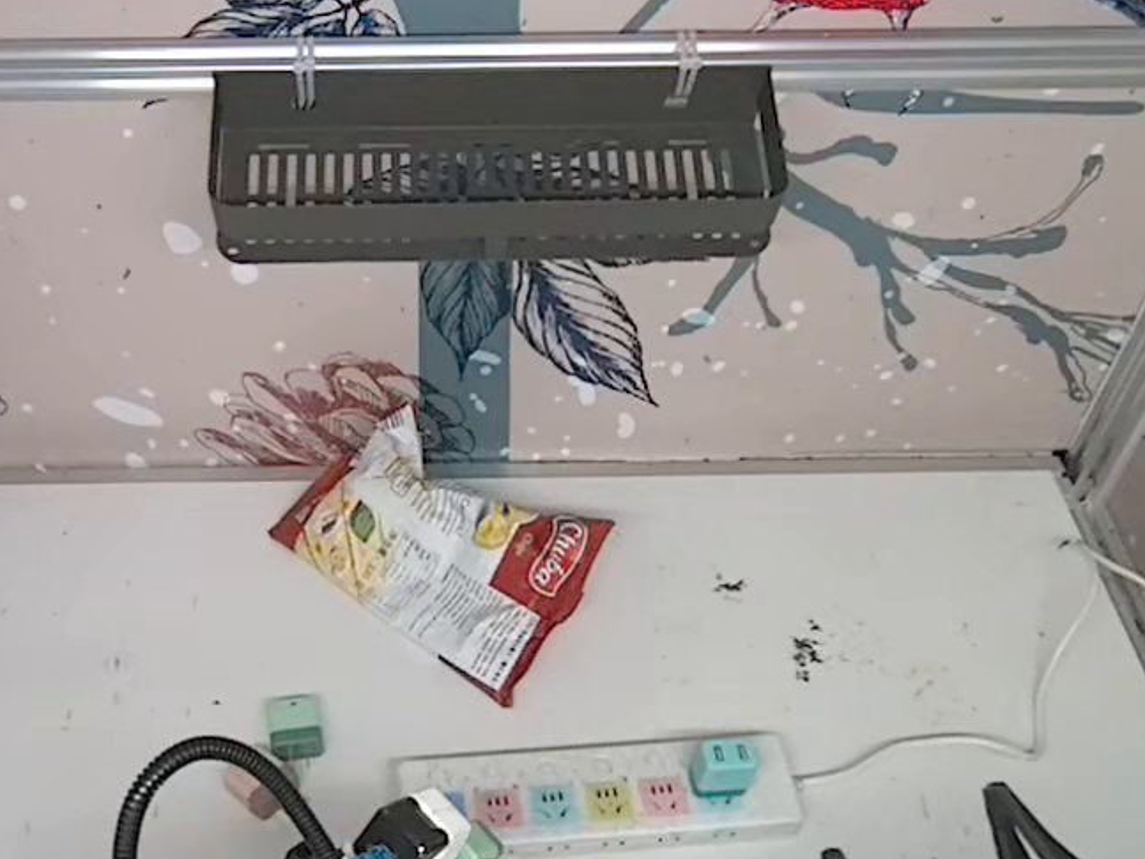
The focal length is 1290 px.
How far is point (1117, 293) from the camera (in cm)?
112.2
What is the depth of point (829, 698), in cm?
107.8
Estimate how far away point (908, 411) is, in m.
1.230
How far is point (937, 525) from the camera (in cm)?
118.7
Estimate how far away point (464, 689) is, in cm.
107.6
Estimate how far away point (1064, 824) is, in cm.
99.6
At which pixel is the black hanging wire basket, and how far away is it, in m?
(680, 163), 0.953 m
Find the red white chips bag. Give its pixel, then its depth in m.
(487, 592), 1.082 m
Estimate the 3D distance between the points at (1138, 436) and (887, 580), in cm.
29.3
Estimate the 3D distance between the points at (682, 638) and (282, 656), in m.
0.346
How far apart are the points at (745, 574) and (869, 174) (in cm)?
34.9
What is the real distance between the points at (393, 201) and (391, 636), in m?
0.367
